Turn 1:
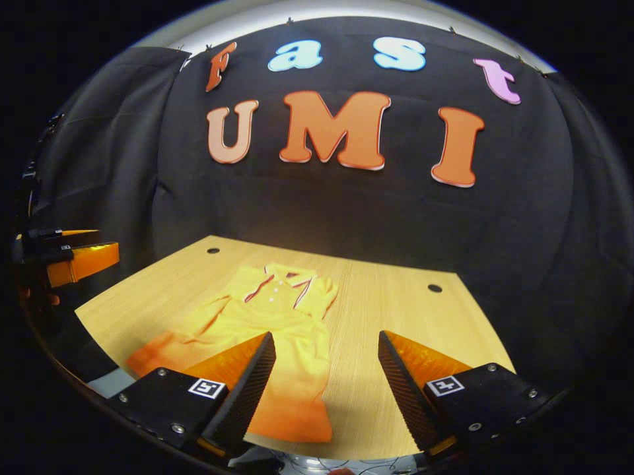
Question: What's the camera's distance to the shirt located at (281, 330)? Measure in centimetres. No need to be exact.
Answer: 37

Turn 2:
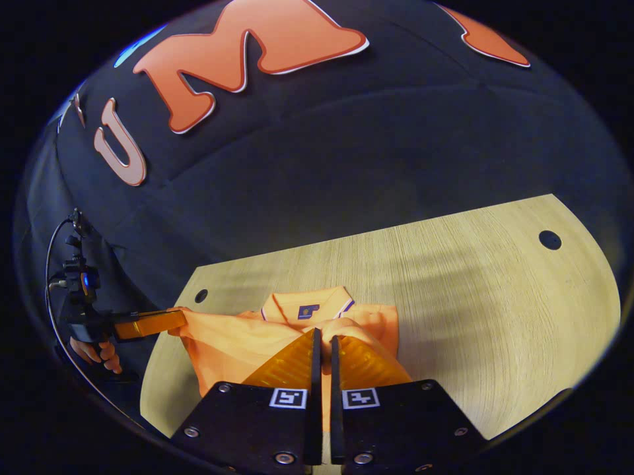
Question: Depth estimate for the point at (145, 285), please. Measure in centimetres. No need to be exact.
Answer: 60

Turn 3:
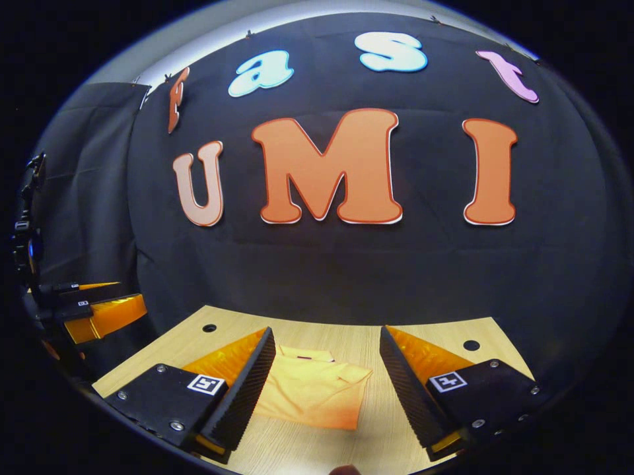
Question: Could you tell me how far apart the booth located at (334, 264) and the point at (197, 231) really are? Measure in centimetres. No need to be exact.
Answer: 47

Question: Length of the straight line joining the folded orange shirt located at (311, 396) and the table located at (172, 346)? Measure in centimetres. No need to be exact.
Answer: 46

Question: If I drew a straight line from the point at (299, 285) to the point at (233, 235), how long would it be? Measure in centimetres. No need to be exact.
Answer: 26

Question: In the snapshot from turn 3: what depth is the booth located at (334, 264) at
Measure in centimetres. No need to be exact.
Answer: 54

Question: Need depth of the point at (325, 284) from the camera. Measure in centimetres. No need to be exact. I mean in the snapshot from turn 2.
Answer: 37

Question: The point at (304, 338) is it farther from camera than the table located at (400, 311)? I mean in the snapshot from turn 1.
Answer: No.

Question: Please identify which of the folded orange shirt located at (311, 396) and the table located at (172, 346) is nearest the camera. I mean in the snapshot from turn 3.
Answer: folded orange shirt

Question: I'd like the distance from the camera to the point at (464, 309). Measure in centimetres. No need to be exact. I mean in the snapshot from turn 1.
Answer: 45

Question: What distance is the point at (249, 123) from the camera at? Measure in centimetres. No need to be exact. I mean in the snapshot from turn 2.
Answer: 27

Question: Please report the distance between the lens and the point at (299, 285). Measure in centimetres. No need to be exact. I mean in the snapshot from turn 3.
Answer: 59

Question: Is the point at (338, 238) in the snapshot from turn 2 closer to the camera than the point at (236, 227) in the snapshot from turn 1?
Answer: Yes.

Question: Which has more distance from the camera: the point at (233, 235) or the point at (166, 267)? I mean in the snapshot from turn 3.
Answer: point at (166, 267)

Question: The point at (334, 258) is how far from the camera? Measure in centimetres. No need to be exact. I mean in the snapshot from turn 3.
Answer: 53

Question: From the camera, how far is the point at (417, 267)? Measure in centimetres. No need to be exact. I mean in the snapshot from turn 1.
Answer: 72

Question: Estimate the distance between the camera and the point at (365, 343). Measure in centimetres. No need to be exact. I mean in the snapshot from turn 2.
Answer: 13

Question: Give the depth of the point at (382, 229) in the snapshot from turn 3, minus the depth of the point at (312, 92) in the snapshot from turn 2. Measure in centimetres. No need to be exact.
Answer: 25

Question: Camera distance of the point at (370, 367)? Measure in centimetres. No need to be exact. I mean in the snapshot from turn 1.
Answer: 29

